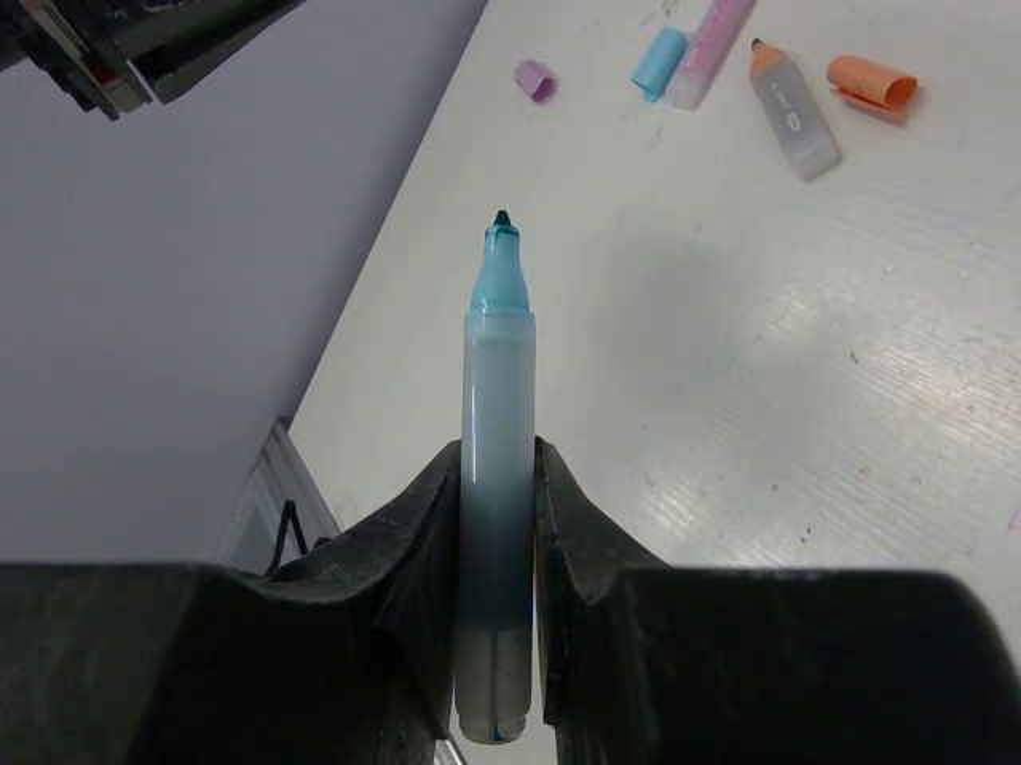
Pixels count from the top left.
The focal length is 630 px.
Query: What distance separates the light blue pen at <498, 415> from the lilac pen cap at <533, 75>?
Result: about 47.1 centimeters
